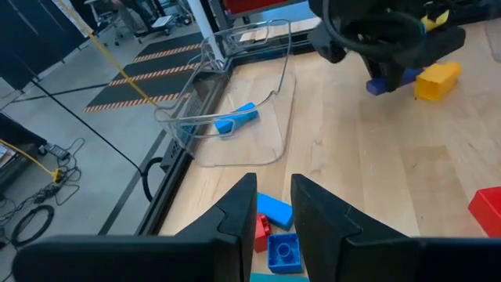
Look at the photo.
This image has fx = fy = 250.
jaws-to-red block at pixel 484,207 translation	Right 193 millimeters / down 72 millimeters / forward 92 millimeters
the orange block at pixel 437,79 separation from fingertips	337 millimeters
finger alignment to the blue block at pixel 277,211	Right 18 millimeters / down 115 millimeters
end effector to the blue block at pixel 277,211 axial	148 millimeters
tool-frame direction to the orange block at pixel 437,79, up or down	Up
